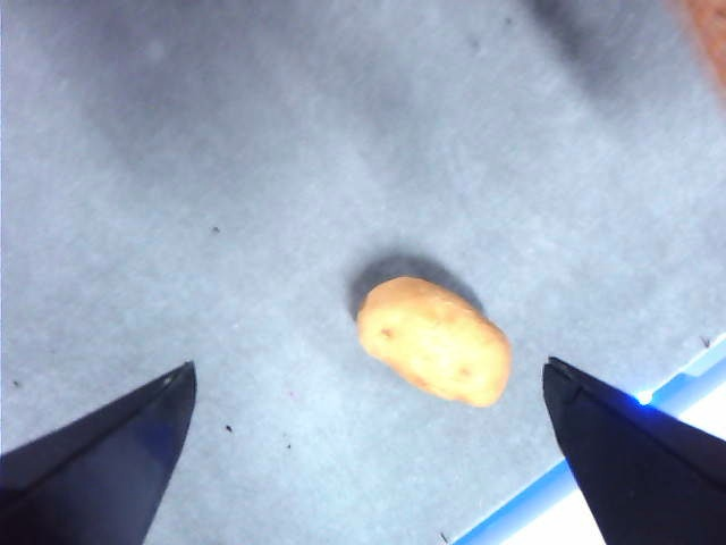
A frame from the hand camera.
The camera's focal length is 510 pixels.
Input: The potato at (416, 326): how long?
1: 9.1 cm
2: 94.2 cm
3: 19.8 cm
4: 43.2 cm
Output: 1
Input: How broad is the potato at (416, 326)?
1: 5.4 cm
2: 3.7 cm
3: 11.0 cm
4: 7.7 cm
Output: 1
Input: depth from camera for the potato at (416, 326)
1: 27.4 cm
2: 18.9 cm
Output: 1
